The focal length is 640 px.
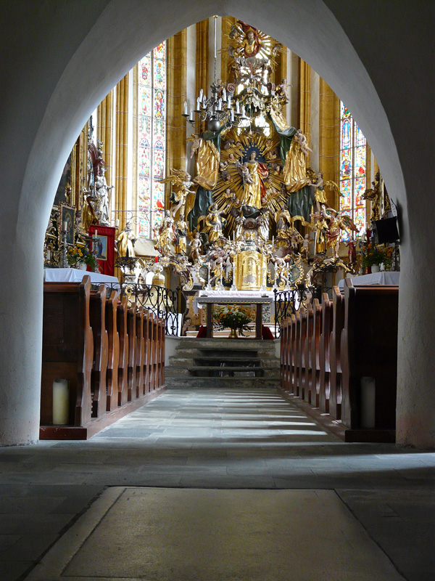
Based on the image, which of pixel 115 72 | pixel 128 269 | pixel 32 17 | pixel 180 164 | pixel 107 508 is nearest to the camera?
pixel 107 508

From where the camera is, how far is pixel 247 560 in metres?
1.88

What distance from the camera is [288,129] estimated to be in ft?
62.9

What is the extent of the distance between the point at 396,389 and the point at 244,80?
648 inches

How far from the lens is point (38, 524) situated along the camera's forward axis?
2.19 meters

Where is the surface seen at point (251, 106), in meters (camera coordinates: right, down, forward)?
(1.02, -5.46, 19.14)

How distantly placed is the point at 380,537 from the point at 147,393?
5515 millimetres

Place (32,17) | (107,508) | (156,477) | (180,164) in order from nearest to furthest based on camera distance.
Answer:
(107,508) < (156,477) < (32,17) < (180,164)

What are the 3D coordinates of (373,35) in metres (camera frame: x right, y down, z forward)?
(0.95, -1.55, 3.93)

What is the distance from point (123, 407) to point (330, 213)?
12.9 meters

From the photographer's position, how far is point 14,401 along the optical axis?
12.7ft

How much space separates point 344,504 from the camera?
251 cm

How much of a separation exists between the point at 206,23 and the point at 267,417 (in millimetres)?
17002

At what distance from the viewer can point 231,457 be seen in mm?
3582

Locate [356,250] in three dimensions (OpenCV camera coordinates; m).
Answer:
(3.63, -1.03, 16.84)

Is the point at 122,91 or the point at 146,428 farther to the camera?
the point at 122,91

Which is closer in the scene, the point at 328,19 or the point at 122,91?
the point at 328,19

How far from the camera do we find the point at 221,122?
18562 mm

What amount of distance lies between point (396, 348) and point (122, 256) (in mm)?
12324

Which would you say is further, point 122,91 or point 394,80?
point 122,91

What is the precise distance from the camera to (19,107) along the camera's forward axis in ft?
12.6

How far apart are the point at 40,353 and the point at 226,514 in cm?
218

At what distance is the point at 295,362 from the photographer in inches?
305
